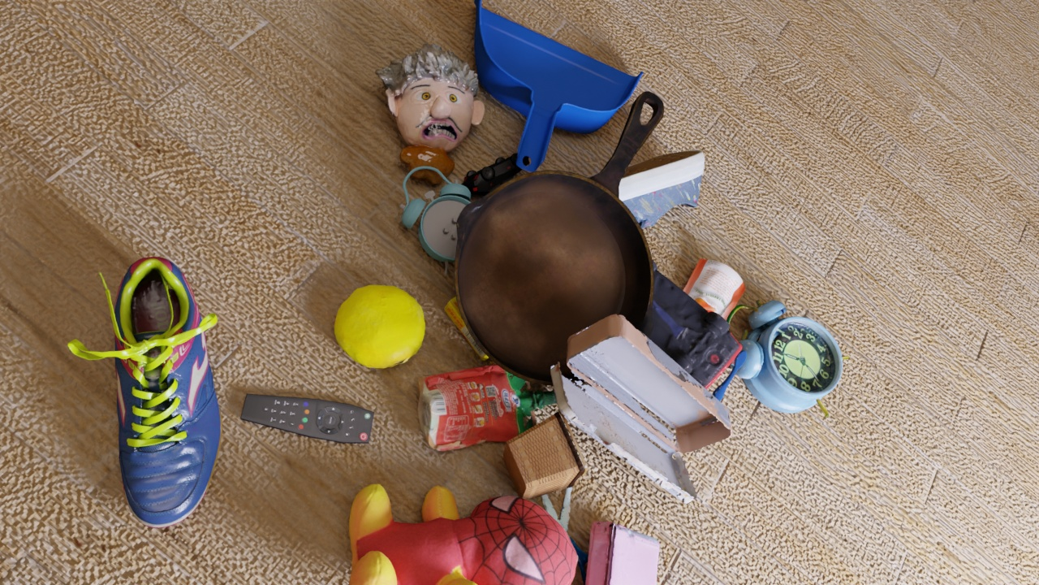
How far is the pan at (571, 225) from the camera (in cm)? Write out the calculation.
Opposite edges: (652, 93), (529, 382)
Real size across the view ≈ 34.5 cm
Size in pixels = √((652 - 529)² + (382 - 93)²) = 314 px
Focal length ≈ 740 px
Distance from the camera = focal length · real size / size in pixels = 740 · 34.5 / 314 = 81.3 cm
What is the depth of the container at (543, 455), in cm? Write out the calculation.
Opposite edges: (533, 425), (560, 490)
Real size across the view ≈ 7.0 cm
Size in pixels = √((560 - 533)² + (490 - 425)²) = 70 px
Distance from the camera = focal length · real size / size in pixels = 740 · 7.0 / 70 = 74.0 cm
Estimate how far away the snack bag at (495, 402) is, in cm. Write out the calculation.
Opposite edges: (418, 418), (554, 395)
Real size across the view ≈ 14.6 cm
Size in pixels = √((554 - 418)² + (418 - 395)²) = 138 px
Distance from the camera = focal length · real size / size in pixels = 740 · 14.6 / 138 = 78.3 cm
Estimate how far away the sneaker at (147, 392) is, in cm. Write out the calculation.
Opposite edges: (103, 276), (193, 510)
Real size across the view ≈ 22.4 cm
Size in pixels = √((193 - 103)² + (510 - 276)²) = 251 px
Distance from the camera = focal length · real size / size in pixels = 740 · 22.4 / 251 = 66.0 cm
